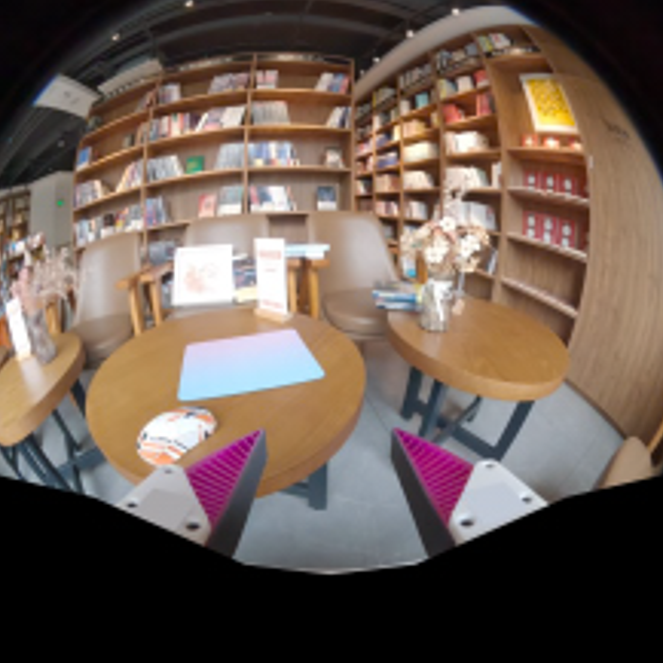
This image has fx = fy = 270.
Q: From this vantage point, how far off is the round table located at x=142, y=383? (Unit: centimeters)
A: 40.4 centimeters
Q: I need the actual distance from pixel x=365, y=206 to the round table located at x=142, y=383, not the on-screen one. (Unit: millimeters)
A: 4463 millimeters
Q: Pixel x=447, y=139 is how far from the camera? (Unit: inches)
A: 72.7 inches
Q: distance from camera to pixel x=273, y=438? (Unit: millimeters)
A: 330 millimeters
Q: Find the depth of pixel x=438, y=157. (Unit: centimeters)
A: 209.7 centimeters
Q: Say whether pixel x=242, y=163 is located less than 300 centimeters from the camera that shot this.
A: Yes
